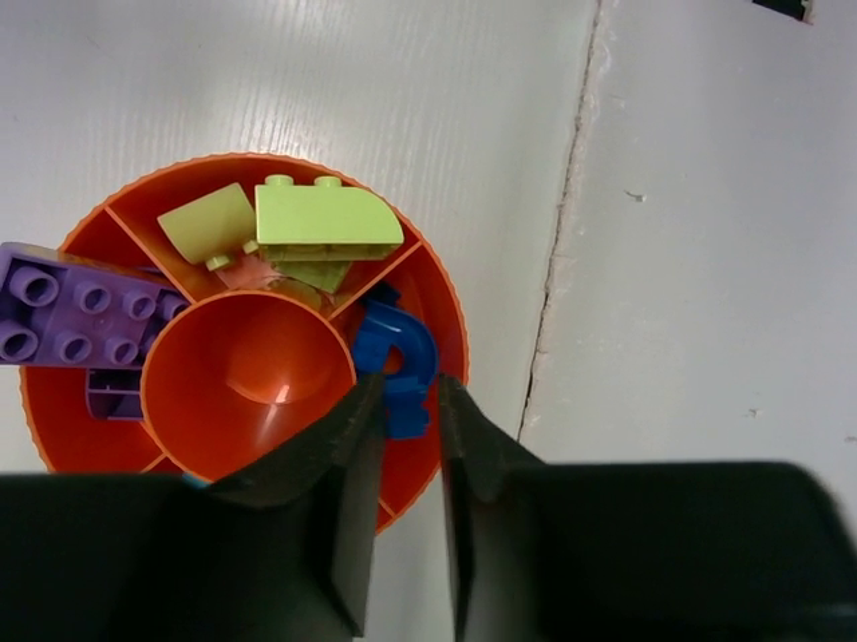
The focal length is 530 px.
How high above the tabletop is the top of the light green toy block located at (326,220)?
10.4 cm
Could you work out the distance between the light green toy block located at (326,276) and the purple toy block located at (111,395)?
9.6 cm
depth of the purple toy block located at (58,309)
14.9 cm
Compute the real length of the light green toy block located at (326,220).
4.5 cm
